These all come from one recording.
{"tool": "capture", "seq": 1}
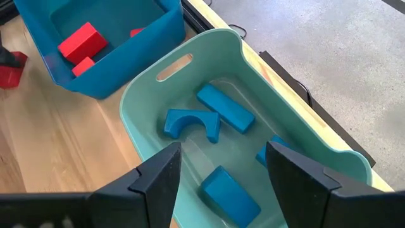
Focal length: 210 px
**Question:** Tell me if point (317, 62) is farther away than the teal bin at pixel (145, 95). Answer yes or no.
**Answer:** yes

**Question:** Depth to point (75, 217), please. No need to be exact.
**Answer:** 37 mm, roughly.

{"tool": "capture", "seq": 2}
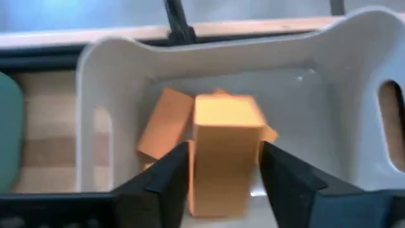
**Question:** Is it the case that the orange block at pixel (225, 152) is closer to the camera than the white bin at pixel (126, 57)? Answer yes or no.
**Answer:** yes

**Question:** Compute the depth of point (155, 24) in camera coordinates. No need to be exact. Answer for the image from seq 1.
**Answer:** Estimated at 250 mm.

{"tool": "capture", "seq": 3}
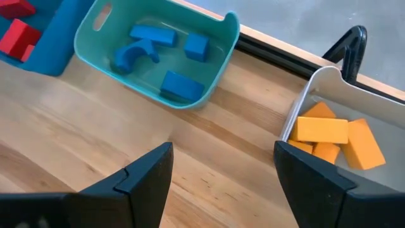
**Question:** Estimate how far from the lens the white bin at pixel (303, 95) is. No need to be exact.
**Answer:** That's 233 mm.

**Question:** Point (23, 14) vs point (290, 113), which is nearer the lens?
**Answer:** Point (290, 113) is nearer the lens.

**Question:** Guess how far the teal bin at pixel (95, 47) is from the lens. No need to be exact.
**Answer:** Around 308 mm.

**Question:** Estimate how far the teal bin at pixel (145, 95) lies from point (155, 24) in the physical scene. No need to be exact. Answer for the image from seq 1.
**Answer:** Around 92 mm.

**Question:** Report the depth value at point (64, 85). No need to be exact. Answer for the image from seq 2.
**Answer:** Its depth is about 214 mm.

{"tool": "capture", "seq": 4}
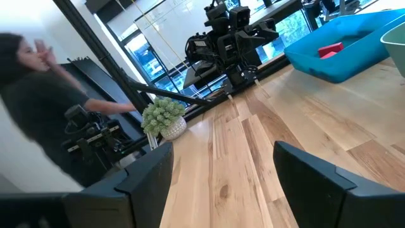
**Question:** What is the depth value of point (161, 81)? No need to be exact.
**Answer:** I'd estimate 3658 mm.

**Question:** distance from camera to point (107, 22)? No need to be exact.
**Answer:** Depth: 3333 mm.

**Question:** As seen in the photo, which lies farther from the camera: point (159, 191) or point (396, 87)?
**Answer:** Probably point (396, 87).

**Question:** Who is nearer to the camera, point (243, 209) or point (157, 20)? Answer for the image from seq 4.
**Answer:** Point (243, 209), I think.

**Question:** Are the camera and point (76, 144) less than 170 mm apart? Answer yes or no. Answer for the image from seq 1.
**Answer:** no

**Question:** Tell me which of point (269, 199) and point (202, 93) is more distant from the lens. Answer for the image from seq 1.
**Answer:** I think point (202, 93).

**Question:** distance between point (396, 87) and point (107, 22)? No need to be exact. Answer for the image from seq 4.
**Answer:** They're about 3858 mm apart.

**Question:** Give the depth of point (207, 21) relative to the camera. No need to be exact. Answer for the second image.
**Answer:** Looks like 212 mm.

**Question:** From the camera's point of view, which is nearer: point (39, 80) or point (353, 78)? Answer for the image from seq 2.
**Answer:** That would be point (353, 78).

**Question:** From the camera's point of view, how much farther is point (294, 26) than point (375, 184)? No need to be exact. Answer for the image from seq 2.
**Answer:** Around 48 mm deeper.

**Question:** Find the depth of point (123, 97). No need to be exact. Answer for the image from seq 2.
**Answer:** The camera is 172 mm from point (123, 97).

